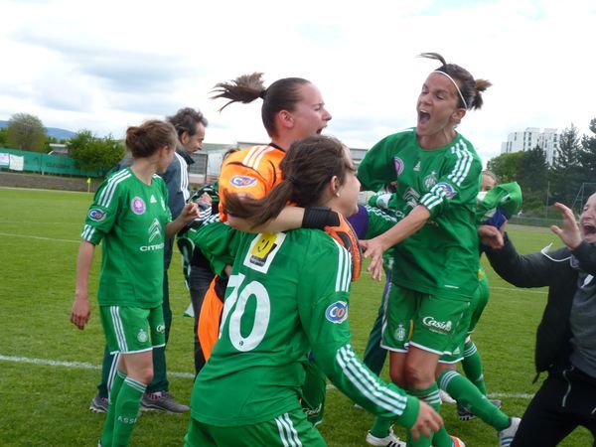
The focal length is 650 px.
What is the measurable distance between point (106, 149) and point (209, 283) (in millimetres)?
65667

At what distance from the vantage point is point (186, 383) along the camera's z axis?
5.65 m

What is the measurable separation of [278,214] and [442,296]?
1.71m

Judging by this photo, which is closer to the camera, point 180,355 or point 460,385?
point 460,385

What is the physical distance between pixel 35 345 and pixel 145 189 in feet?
10.2

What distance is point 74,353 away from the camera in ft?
20.7

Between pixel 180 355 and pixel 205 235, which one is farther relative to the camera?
pixel 180 355

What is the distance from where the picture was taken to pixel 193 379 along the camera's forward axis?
18.9ft

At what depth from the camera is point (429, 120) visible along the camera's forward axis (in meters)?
3.81

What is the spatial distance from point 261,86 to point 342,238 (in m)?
1.34

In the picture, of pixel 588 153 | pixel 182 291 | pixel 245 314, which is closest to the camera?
pixel 245 314

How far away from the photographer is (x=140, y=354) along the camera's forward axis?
3934mm

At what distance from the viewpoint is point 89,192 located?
58469mm

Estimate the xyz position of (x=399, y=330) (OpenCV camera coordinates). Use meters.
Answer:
(0.62, 0.65, 3.93)

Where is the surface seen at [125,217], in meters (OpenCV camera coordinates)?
(-1.08, -0.04, 4.07)

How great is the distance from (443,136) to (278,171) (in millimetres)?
1397

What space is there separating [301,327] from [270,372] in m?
0.20

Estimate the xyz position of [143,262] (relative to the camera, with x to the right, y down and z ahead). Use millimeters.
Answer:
(-977, 248, 4090)

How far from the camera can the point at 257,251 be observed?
2.43 m

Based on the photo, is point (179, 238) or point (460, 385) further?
point (179, 238)

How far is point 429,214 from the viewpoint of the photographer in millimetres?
3521

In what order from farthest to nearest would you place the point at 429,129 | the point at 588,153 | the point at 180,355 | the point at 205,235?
the point at 588,153
the point at 180,355
the point at 429,129
the point at 205,235

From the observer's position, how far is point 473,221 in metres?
3.92
